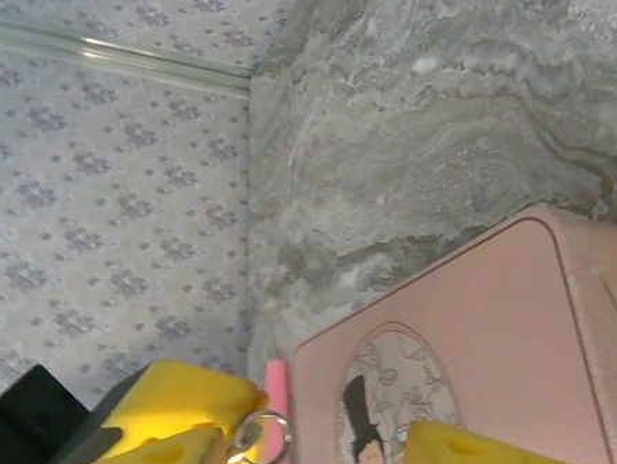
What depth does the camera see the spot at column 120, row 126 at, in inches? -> 31.5
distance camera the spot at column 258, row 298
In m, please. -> 0.714
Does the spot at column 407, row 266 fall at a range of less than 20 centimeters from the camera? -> no
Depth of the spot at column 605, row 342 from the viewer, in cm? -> 16.9
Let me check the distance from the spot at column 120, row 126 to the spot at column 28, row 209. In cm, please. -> 17.8
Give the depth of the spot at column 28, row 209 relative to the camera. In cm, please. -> 71.4
